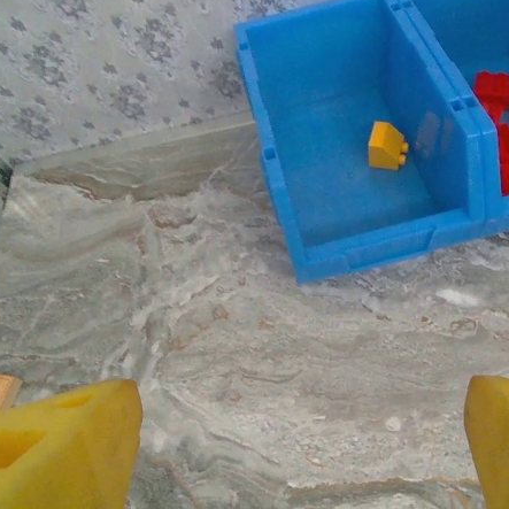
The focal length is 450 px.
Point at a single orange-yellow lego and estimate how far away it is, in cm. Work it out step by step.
Position in the image: (386, 145)
Edge pixels: (382, 167), (393, 125)
Size in the image = sqrt((393 - 382)^2 + (167 - 125)^2) = 43 px
Real size ≈ 4.2 cm
Distance = focal length * real size / size in the image = 450 * 4.2 / 43 = 44.0 cm
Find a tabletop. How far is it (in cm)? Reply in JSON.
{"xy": [208, 337], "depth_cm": 38.3}
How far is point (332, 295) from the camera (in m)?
0.387
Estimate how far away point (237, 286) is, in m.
0.405
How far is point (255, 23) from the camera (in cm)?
41.8
